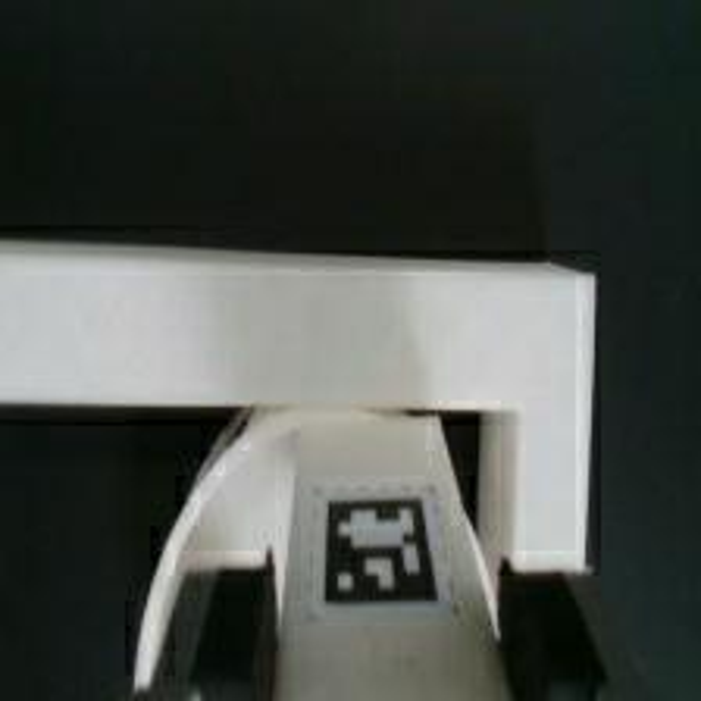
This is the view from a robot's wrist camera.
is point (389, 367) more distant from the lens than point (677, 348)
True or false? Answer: False
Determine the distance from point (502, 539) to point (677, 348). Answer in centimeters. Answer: 7.6 cm
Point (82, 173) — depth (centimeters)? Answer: 14.7 cm
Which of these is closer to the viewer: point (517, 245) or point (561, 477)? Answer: Point (561, 477)
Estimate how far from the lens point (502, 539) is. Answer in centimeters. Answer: 14.1 cm
